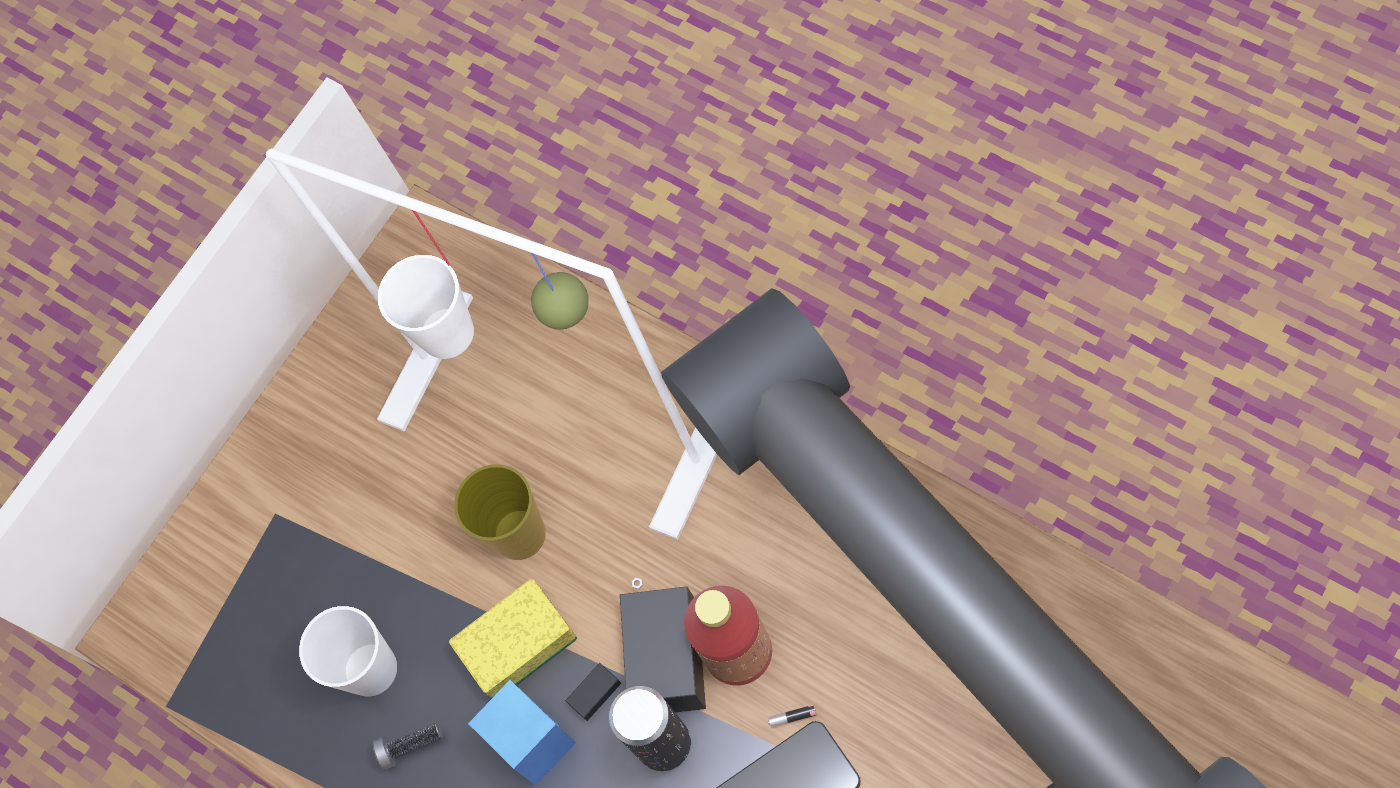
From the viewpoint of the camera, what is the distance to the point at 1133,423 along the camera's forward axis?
278.0cm

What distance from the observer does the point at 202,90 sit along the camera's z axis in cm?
324.0

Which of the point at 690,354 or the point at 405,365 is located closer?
the point at 690,354

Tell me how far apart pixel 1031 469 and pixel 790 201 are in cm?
57.2

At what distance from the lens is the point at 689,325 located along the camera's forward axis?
2.94 m

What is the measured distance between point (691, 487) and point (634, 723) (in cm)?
28.6

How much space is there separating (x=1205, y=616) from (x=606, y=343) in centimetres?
111.3

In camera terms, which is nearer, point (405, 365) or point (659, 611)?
point (659, 611)

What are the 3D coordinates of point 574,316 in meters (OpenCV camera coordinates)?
(-0.104, -0.064, 1.602)

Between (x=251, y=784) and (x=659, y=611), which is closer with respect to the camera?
(x=659, y=611)

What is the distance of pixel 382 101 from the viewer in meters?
3.18

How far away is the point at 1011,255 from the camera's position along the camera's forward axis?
9.527ft

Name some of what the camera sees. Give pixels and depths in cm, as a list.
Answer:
- ball [560,301]: 159.2 cm

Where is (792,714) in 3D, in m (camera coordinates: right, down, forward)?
(0.086, 0.299, 1.795)

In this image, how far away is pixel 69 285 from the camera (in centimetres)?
314.2

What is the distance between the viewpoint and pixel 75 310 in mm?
3123

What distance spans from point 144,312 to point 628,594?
1570 mm

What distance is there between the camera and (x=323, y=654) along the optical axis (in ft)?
6.04
